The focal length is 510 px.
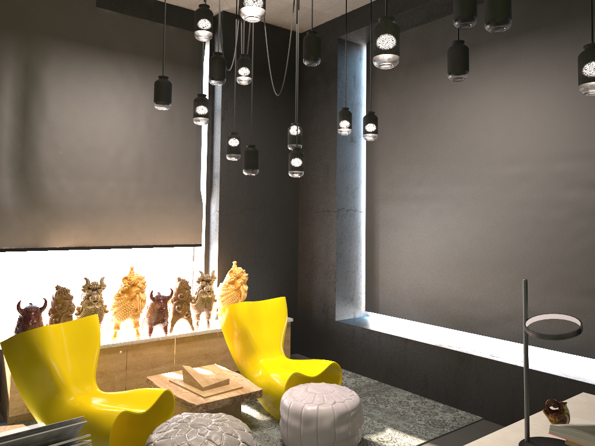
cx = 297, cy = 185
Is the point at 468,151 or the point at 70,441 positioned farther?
the point at 468,151

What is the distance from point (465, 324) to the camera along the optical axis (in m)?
4.88

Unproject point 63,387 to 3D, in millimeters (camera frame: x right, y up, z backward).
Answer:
(-1567, -1349, -3443)

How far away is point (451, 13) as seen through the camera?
514 cm

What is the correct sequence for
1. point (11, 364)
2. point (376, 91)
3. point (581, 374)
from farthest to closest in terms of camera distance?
point (376, 91) → point (581, 374) → point (11, 364)

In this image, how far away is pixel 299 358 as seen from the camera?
598 centimetres

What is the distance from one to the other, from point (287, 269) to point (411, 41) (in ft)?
9.70

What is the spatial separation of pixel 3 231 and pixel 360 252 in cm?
364

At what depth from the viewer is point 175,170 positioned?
5553 mm

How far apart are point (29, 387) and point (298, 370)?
200 cm

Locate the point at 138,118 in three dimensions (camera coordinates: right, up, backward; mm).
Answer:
(-1652, 700, -5323)

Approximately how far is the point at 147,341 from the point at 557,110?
4079mm

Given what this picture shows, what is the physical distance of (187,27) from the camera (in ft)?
18.7

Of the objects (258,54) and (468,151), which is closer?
(468,151)

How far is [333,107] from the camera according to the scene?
5.87m

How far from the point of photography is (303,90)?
634cm

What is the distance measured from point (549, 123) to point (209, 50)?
3.63m

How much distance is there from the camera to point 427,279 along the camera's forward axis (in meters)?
5.25

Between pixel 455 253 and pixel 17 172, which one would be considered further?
pixel 455 253

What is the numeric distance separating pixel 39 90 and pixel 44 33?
1.77 feet

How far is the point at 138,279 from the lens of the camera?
454 cm

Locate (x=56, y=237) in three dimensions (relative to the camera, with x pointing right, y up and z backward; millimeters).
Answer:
(-2240, -484, -4780)

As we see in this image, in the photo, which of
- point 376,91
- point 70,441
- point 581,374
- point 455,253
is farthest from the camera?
point 376,91
